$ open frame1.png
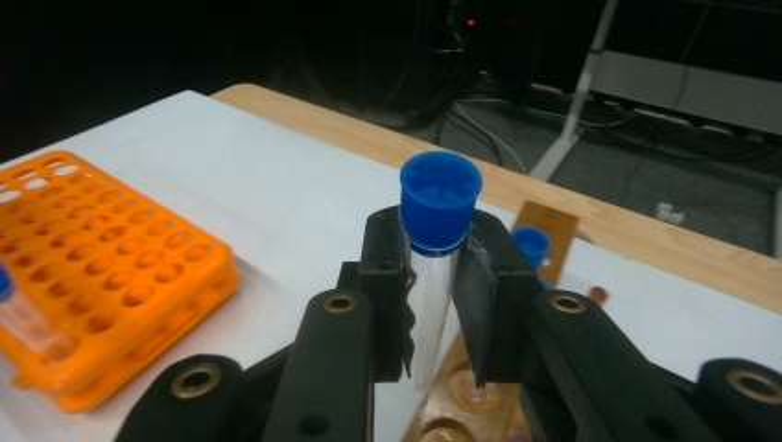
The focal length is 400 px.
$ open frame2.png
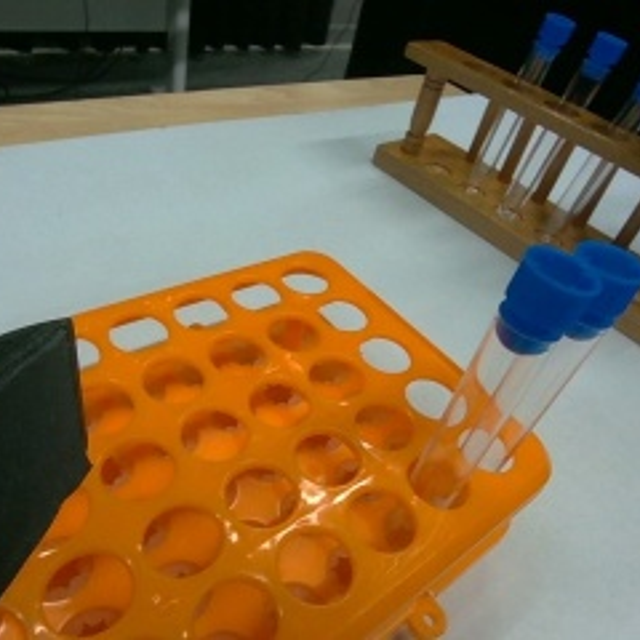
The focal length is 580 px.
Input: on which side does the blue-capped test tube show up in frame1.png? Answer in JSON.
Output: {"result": "left"}
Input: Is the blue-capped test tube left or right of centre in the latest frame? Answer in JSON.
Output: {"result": "right"}
